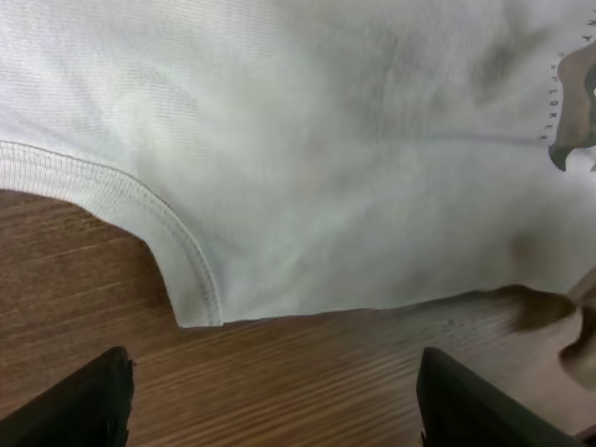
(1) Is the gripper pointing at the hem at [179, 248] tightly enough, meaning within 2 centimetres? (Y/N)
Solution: N
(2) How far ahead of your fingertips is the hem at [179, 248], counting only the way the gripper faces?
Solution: 39 millimetres
